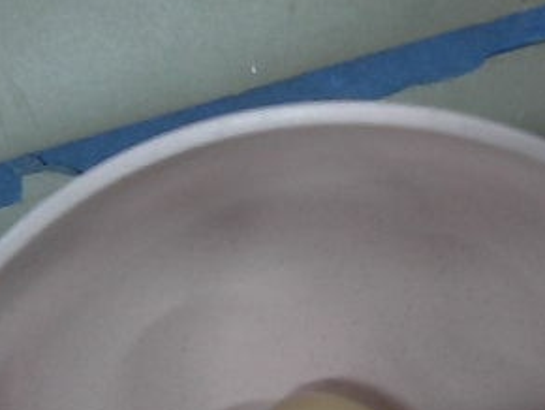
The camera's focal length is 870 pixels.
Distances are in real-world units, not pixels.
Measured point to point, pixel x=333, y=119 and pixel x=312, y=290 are 3 inches apart.
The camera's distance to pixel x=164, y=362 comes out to 8 inches.
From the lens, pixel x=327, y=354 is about 8 inches away.
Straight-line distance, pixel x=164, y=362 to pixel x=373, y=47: 3 inches.
